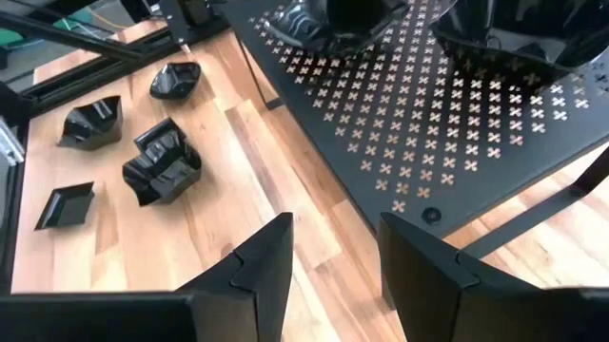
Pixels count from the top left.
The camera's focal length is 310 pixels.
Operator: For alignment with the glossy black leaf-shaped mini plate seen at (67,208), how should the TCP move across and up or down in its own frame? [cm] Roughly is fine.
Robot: left 33, down 13
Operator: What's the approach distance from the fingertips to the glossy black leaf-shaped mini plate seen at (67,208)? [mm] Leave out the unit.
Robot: 264
